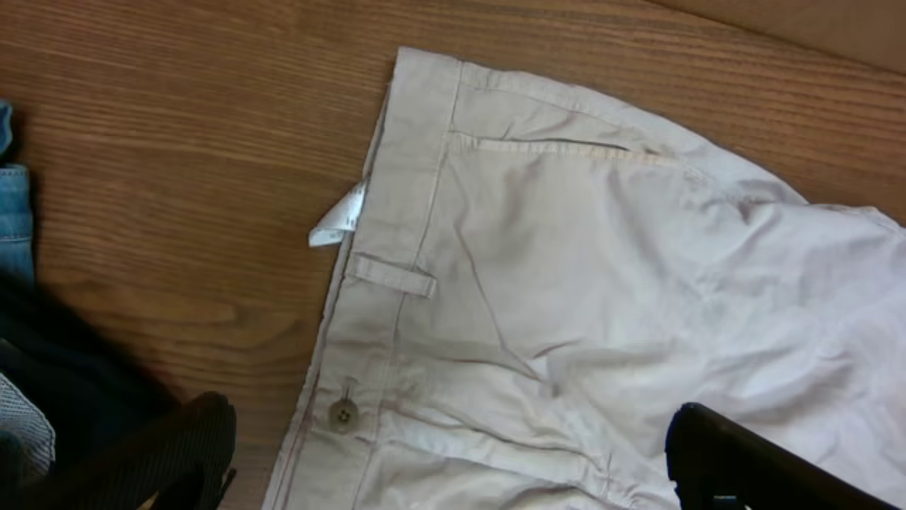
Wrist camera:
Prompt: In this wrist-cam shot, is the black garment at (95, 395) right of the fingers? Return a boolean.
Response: false

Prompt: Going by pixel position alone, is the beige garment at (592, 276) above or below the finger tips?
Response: above

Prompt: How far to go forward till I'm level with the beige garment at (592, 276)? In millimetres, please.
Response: 199 millimetres

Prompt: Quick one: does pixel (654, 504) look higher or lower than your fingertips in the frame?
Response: lower

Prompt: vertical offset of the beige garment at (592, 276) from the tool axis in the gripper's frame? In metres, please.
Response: down by 0.075 metres

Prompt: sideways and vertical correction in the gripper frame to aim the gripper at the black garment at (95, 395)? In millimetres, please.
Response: left by 194 millimetres and down by 104 millimetres

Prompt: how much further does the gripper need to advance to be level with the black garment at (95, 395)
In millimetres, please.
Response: 116 millimetres

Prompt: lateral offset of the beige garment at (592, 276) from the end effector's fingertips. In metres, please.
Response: right by 0.092 metres

